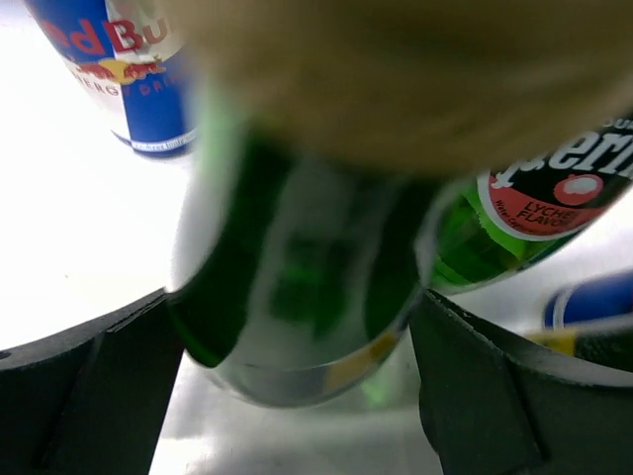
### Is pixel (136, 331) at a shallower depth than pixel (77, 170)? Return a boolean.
True

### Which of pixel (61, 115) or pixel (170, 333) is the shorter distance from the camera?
Pixel (170, 333)

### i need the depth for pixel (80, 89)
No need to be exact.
20 centimeters

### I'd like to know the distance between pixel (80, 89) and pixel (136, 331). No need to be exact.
16 centimeters

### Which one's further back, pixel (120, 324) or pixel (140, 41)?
Pixel (140, 41)

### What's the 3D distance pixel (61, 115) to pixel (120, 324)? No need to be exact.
16 centimeters

